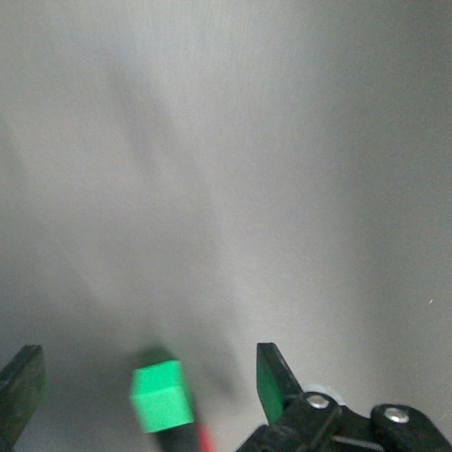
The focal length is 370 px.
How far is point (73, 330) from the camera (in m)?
0.304
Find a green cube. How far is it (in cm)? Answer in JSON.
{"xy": [159, 395], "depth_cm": 27.1}
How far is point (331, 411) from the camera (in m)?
0.100
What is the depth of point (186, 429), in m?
0.328
